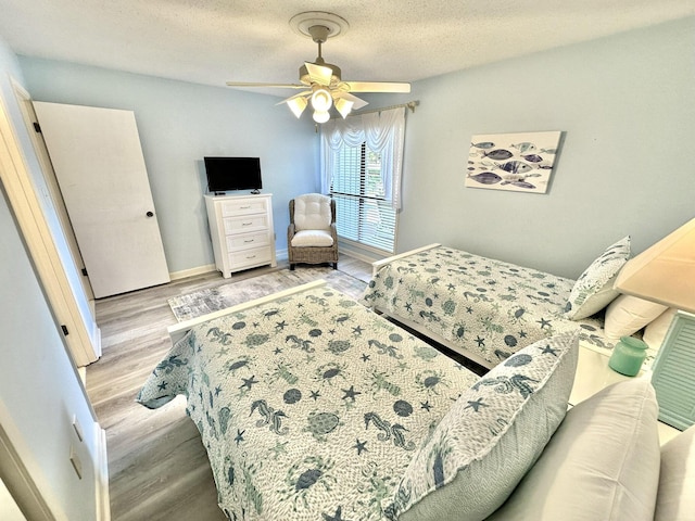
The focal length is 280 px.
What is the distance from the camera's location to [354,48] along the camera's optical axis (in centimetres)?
221

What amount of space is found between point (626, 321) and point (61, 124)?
4.50 metres

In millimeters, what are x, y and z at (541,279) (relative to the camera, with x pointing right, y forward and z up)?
(1571, 2242, -154)

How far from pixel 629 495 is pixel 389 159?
3.50m

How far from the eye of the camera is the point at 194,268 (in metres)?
3.70

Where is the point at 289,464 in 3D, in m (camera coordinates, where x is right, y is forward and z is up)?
(-0.18, 0.85, -0.62)

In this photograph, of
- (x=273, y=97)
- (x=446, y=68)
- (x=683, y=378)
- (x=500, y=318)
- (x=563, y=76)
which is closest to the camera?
(x=683, y=378)

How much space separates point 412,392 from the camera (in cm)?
112

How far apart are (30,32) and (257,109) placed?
2.09 meters

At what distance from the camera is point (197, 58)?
240cm

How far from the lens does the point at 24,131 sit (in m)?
2.02

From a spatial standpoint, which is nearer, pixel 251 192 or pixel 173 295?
pixel 173 295

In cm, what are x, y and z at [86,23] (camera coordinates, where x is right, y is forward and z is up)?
(-171, 181, 155)

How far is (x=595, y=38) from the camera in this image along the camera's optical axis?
6.51ft

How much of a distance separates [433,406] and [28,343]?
1.43 m

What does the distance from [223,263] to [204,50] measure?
7.34 feet

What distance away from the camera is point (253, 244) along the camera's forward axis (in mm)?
3740

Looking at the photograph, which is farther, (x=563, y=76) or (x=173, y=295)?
(x=173, y=295)

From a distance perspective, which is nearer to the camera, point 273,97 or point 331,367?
point 331,367

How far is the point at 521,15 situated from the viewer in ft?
5.54

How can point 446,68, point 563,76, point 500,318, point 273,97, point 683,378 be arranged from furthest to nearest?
point 273,97
point 446,68
point 563,76
point 500,318
point 683,378

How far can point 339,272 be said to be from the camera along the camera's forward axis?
3.82 metres

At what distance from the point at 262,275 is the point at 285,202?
1.28m
